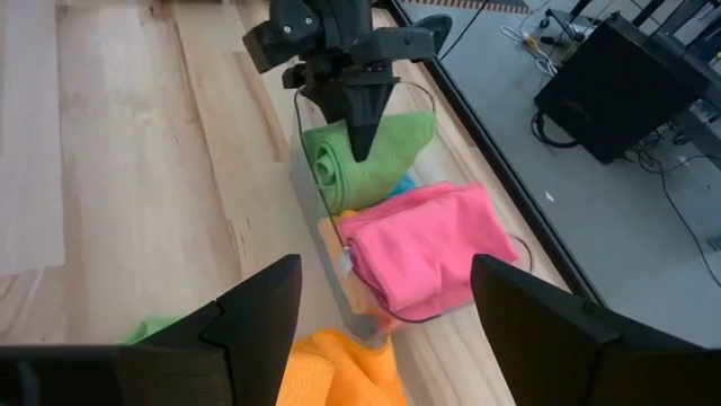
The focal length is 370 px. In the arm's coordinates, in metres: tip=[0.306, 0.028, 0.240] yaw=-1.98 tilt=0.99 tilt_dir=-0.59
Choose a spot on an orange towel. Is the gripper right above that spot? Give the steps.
Orange towel: pixel (341, 372)
Spot straight below the gripper: (300, 375)
Offset right in the image ≈ 0.038 m
Offset up in the image ≈ 0.010 m
Image right, in the arm's axes = (cos(yaw), sin(yaw)) = (cos(-1.98), sin(-1.98)) = (-0.398, -0.917)
Image up, in the arm's axes = (-sin(yaw), cos(yaw)) = (0.917, -0.398)
Move = offset right × image right + offset up × image up = 0.038 × (-0.398, -0.917) + 0.010 × (0.917, -0.398) = (-0.006, -0.039) m
Goal = tip + move = (0.306, 0.028) + (-0.006, -0.039) = (0.300, -0.011) m
Length of the move = √((-0.006)² + (-0.039)²) = 0.039 m
Lined up (within 0.02 m)? 0.039 ≥ 0.02, so no
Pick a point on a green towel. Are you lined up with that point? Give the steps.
Green towel: pixel (356, 184)
Spot straight below the gripper: (300, 375)
Offset right in the image ≈ 0.034 m
Offset up in the image ≈ 0.159 m
Image right, in the arm's axes = (cos(yaw), sin(yaw)) = (cos(-1.98), sin(-1.98)) = (-0.398, -0.917)
Image up, in the arm's axes = (-sin(yaw), cos(yaw)) = (0.917, -0.398)
Move = offset right × image right + offset up × image up = 0.034 × (-0.398, -0.917) + 0.159 × (0.917, -0.398) = (0.132, -0.094) m
Goal = tip + move = (0.306, 0.028) + (0.132, -0.094) = (0.438, -0.066) m
Length of the move = √(0.132² + (-0.094)²) = 0.162 m
Lined up (within 0.02 m)? 0.162 ≥ 0.02, so no
